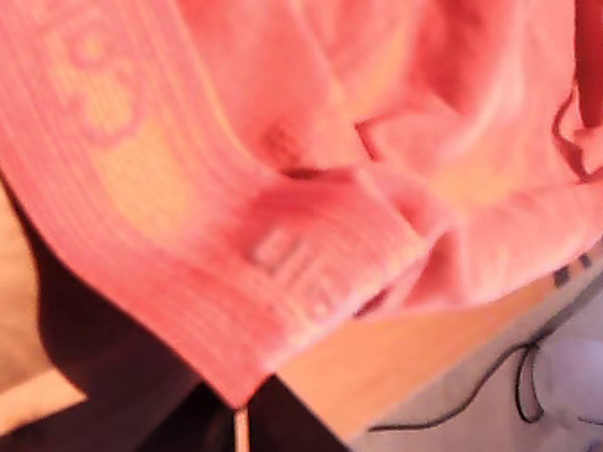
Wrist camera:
Q: For this image, determine the depth of the lettered waistband at (110, 112).
[A] 11.7 cm [B] 19.2 cm [C] 31.7 cm [D] 52.1 cm
A: A
Q: quick q: point (411, 277) farther from cam than point (255, 61)?
[A] Yes [B] No
A: A
Q: Can you estimate how far point (395, 386) is from the lettered waistband at (110, 112)?
[A] 22.3 cm [B] 4.7 cm [C] 10.3 cm [D] 2.2 cm
A: C
Q: Point (395, 386): more than 8 cm from the lens or not?
[A] No [B] Yes
A: B
